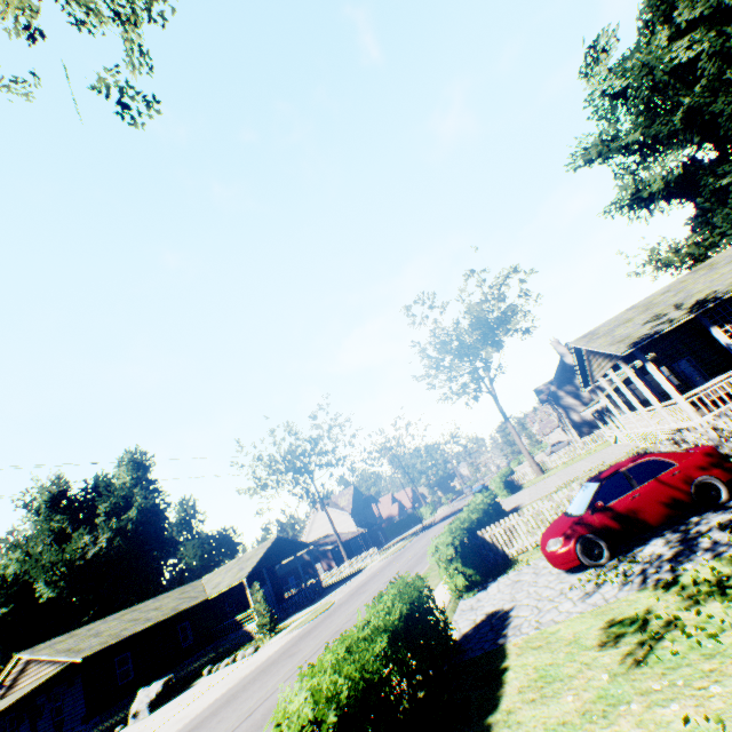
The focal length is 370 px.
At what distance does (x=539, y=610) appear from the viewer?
817 centimetres

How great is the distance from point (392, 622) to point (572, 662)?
2896 mm

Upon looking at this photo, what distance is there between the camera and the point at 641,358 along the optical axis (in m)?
14.6

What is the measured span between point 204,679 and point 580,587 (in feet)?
83.8

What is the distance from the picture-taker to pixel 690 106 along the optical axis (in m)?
36.1

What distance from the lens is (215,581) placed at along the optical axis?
113 feet

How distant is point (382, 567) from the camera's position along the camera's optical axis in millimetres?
30984

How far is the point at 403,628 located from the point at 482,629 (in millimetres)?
3448

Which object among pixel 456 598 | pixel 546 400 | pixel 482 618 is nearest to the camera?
pixel 482 618

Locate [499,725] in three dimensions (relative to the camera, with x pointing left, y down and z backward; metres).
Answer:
(-1.93, 5.20, -5.29)

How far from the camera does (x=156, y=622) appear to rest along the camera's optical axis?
27.0 m

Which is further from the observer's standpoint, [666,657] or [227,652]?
[227,652]

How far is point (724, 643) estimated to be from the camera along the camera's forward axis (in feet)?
15.1

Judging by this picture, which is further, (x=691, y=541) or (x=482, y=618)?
(x=482, y=618)

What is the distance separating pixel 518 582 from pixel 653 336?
1059cm

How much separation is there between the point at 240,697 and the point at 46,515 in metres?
47.9

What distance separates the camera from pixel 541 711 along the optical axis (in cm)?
512

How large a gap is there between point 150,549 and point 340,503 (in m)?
29.5

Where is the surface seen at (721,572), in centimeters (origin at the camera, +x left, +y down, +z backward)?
(-587, 341, -605)

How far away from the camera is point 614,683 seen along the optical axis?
4.93 m

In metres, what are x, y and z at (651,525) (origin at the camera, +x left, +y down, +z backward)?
(-6.79, 3.79, -8.70)

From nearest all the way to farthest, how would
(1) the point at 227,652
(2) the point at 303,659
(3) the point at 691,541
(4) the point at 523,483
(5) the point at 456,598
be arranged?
(3) the point at 691,541, (5) the point at 456,598, (2) the point at 303,659, (1) the point at 227,652, (4) the point at 523,483

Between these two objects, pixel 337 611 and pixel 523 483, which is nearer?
pixel 337 611
